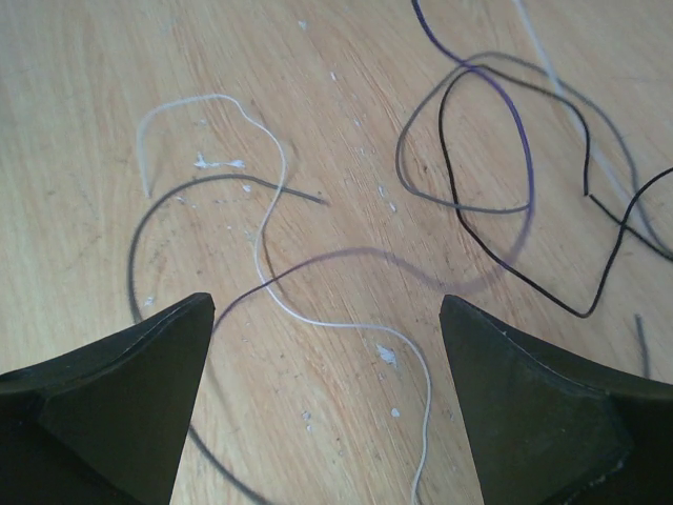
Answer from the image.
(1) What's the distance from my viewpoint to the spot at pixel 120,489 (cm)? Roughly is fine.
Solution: 9 cm
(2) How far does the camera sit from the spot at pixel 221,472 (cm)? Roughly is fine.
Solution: 25 cm
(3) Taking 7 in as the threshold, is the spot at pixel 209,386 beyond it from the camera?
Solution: Yes
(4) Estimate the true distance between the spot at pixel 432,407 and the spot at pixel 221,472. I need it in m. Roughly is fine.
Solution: 0.13 m
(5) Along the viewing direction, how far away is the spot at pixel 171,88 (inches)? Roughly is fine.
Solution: 14 in
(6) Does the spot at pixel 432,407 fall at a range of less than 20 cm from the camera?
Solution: No
